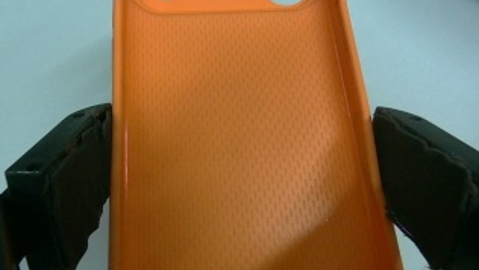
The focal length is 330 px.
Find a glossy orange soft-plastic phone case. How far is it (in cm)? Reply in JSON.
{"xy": [247, 216], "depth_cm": 8.6}
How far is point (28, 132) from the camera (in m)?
0.18
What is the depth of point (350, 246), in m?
0.08
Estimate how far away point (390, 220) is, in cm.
8.2
